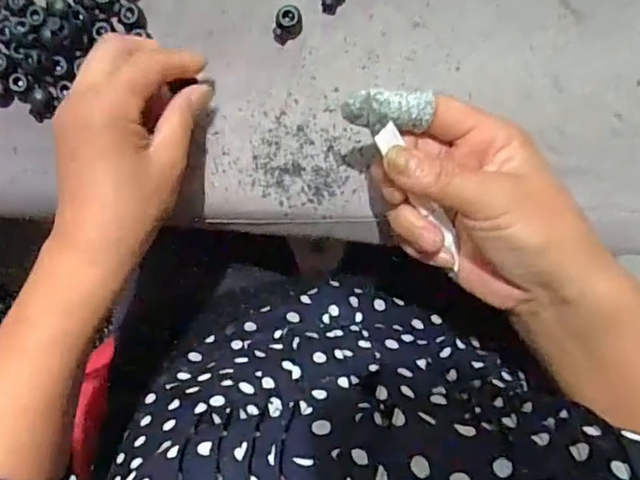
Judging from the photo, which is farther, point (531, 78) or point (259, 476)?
point (531, 78)

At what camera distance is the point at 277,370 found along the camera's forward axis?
12.98 inches

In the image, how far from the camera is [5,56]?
0.33m

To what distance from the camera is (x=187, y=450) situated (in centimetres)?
22.5

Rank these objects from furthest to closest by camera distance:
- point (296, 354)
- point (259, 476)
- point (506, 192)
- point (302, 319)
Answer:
point (302, 319)
point (296, 354)
point (506, 192)
point (259, 476)

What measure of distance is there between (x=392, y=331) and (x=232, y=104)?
0.18 m

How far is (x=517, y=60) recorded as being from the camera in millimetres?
353

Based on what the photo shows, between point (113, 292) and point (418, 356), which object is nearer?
point (113, 292)

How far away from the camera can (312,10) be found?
35.0 centimetres

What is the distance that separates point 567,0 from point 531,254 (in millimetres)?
172

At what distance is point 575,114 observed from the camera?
0.36 m

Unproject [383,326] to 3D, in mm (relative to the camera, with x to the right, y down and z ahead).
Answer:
(39, 58, 377)

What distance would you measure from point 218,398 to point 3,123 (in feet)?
0.75

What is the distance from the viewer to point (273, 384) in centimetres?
32.3

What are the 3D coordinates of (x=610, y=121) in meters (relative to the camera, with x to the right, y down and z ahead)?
(0.165, -0.069, 0.360)

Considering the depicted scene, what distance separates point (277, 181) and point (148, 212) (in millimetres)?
93

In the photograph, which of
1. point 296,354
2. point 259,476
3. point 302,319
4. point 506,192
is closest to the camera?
point 259,476

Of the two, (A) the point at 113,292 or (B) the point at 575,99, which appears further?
(B) the point at 575,99

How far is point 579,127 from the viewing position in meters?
0.36

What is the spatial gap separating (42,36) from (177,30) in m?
0.08

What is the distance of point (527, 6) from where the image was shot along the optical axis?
354mm

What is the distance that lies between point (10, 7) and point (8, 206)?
0.421 ft

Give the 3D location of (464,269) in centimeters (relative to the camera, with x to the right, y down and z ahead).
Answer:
(7.4, 1.6, 31.4)
